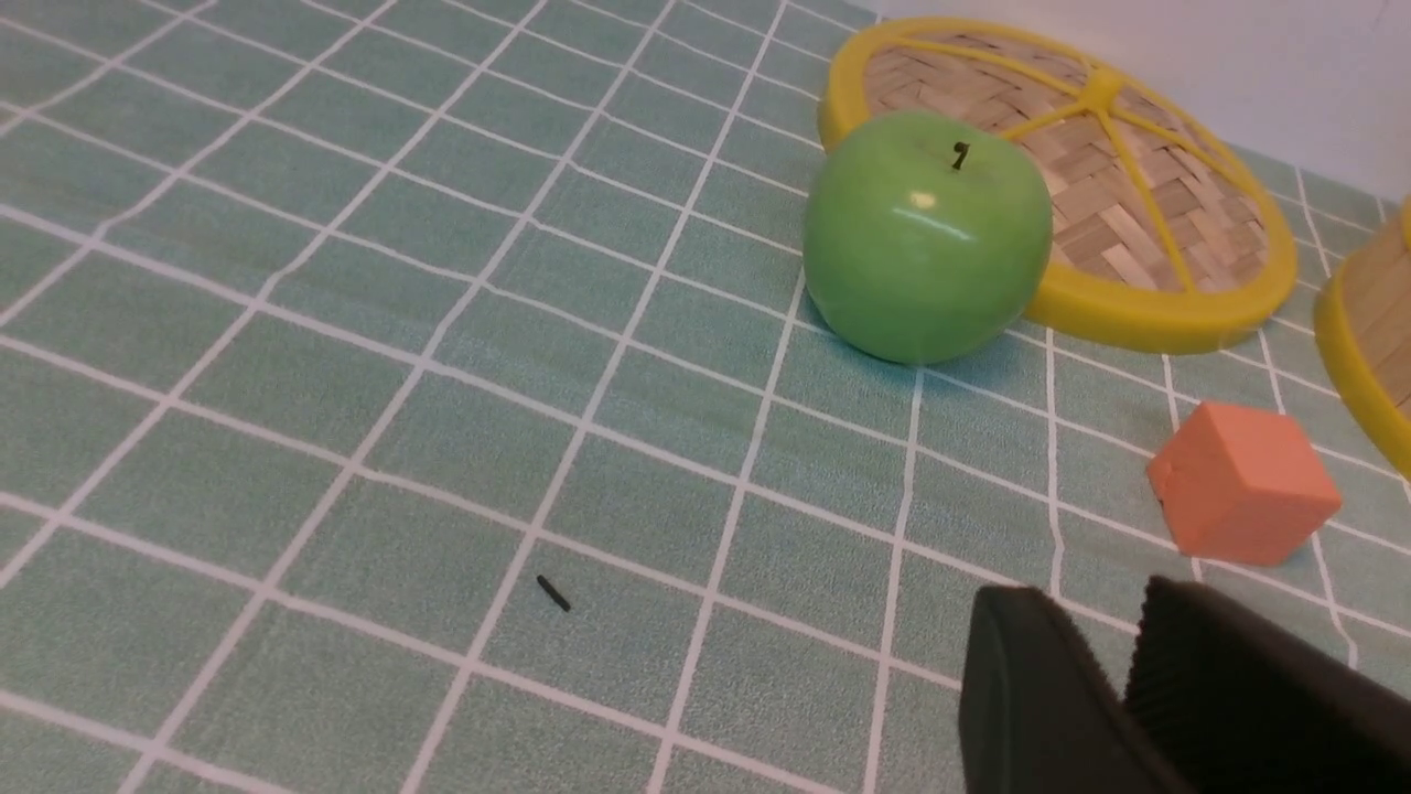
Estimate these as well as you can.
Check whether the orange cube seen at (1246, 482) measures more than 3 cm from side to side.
Yes
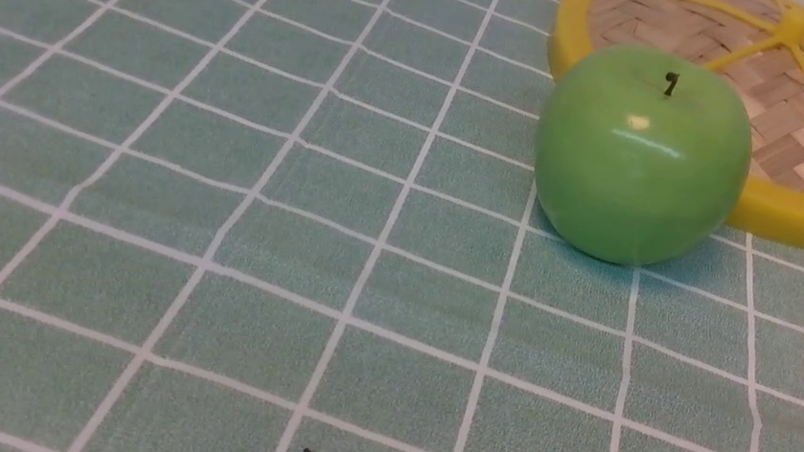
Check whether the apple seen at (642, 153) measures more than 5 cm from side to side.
Yes
